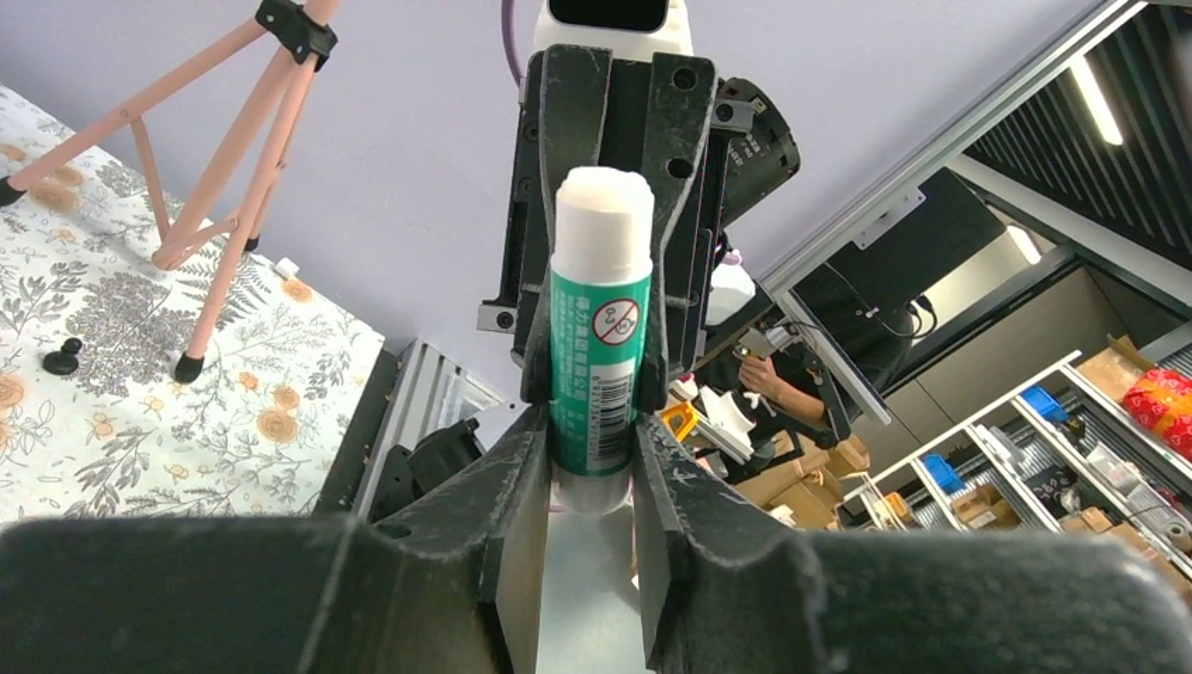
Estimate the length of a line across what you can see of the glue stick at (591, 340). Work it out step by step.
Actual size ≈ 1.8 cm
Opposite edges: (551, 340), (644, 340)
Size in the image = 644 − 551 = 93 px
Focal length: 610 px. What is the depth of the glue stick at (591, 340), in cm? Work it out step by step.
Distance = focal length × actual size ÷ size in the image = 610 × 1.8 ÷ 93 = 11.8 cm
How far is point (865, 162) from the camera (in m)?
0.773
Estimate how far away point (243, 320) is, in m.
0.648
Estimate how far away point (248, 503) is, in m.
0.518
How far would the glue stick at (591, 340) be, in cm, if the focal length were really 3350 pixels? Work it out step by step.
Distance = focal length × actual size ÷ size in the image = 3350 × 1.8 ÷ 93 = 64.8 cm
